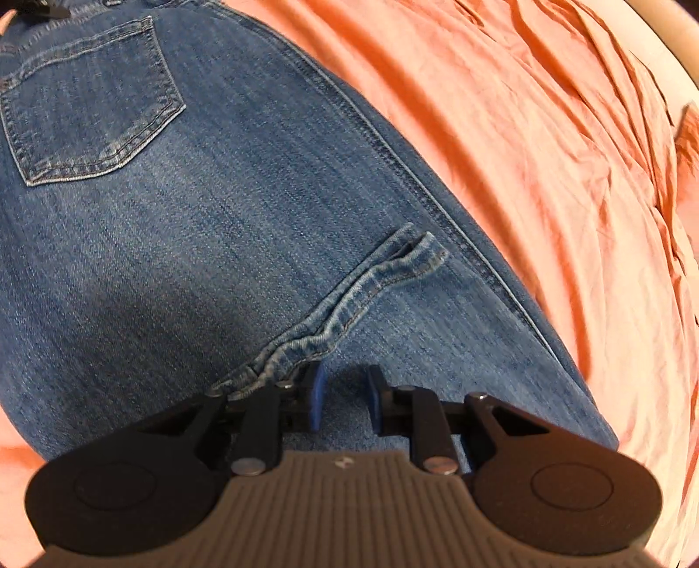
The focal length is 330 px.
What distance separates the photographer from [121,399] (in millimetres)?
110

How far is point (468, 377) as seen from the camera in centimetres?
17.0

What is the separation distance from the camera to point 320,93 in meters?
0.192

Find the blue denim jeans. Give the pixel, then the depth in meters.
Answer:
(245, 227), 0.155 meters

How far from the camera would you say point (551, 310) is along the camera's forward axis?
207 millimetres

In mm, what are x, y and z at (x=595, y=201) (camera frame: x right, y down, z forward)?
(296, -110, 292)

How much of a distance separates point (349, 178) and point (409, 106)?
0.333 ft

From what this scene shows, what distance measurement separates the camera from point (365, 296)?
164mm

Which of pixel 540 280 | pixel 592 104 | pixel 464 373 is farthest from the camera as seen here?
pixel 592 104

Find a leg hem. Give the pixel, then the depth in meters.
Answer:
[349,301], 0.159 meters

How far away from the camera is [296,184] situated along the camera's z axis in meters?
0.173

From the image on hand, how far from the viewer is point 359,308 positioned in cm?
16.1

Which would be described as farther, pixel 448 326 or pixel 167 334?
pixel 448 326

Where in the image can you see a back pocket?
(88, 109)

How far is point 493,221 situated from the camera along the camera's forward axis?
8.43 inches

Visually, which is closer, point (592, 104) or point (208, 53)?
point (208, 53)

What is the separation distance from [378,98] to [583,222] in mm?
232

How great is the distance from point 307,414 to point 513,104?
39.0 cm

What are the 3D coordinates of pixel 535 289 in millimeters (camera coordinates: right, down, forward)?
(138, -3, 209)

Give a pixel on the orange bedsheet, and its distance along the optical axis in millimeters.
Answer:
(545,144), 294 millimeters

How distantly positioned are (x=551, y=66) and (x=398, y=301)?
58.4cm
